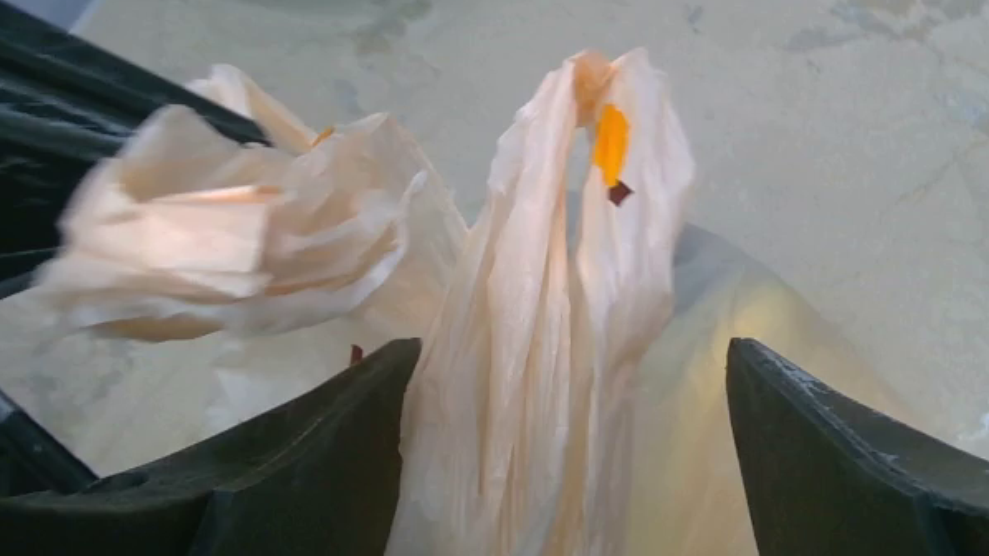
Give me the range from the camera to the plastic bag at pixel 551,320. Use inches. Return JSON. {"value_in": 5.2}
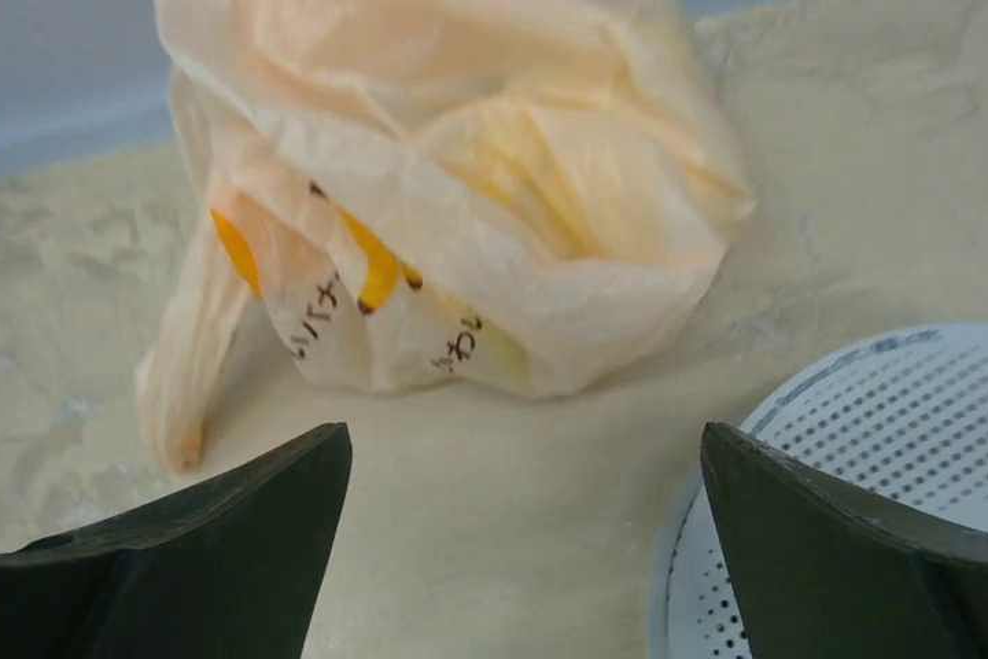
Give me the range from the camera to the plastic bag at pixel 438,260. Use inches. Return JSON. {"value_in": 7.4}
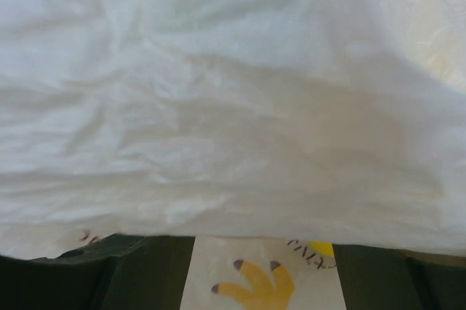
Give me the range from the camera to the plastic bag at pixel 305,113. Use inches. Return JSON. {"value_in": 9.2}
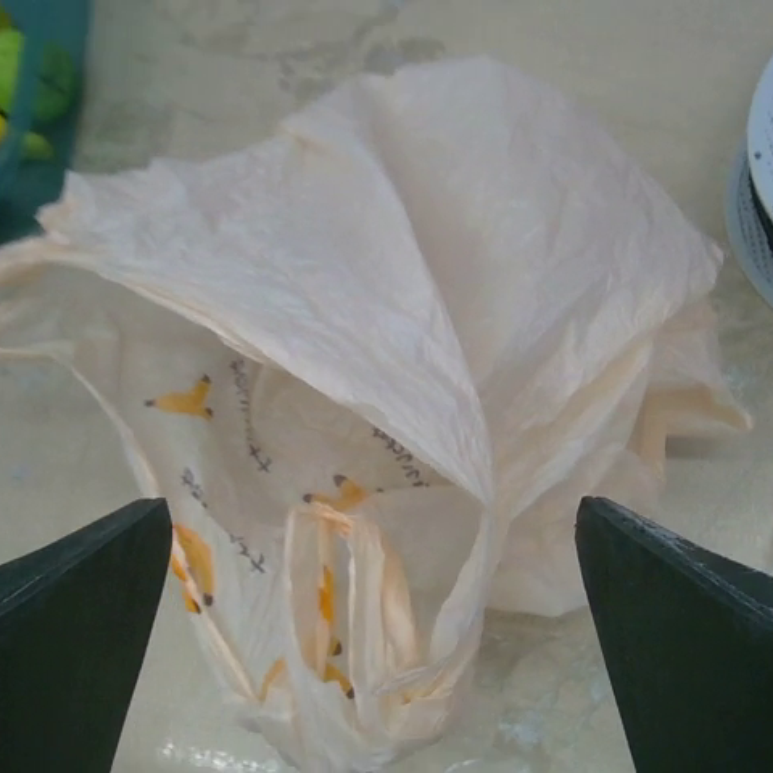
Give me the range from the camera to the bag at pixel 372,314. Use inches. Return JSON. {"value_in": 10.3}
